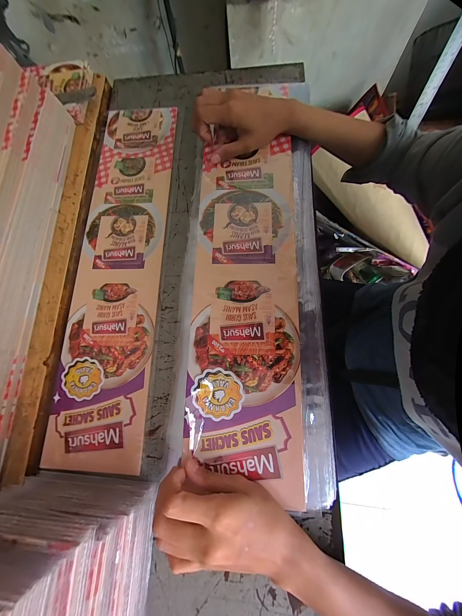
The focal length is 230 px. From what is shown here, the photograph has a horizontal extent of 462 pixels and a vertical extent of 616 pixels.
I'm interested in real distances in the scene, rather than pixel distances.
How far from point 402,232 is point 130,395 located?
2.732 ft

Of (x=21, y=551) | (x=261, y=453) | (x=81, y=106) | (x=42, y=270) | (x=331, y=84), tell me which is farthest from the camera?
(x=331, y=84)

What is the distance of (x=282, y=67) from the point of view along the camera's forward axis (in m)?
0.390

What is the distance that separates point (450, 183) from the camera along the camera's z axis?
0.876ft

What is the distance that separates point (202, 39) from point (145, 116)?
25.68 inches

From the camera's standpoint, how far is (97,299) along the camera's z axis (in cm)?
32.3

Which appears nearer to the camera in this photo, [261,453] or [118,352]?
[261,453]

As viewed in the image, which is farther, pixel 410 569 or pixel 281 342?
pixel 410 569

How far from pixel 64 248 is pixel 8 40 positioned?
0.986 meters

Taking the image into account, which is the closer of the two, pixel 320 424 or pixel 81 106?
pixel 320 424

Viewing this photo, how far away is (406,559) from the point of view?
0.828 metres

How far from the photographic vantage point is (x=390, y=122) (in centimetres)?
31.0

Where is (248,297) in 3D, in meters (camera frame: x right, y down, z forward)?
(0.021, -0.012, 0.273)

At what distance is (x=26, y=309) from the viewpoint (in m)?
0.306

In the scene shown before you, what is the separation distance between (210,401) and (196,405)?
1.5cm

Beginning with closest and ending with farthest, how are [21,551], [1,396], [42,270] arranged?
1. [21,551]
2. [1,396]
3. [42,270]

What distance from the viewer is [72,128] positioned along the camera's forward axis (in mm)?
383

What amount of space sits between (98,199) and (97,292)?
15.5 centimetres

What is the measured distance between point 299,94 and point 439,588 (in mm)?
1454

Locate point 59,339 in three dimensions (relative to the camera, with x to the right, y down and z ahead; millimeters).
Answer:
(-233, 43, 313)

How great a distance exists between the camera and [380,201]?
2.239 ft

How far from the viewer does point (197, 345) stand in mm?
264

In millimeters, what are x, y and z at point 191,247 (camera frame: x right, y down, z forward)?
(-52, -79, 303)
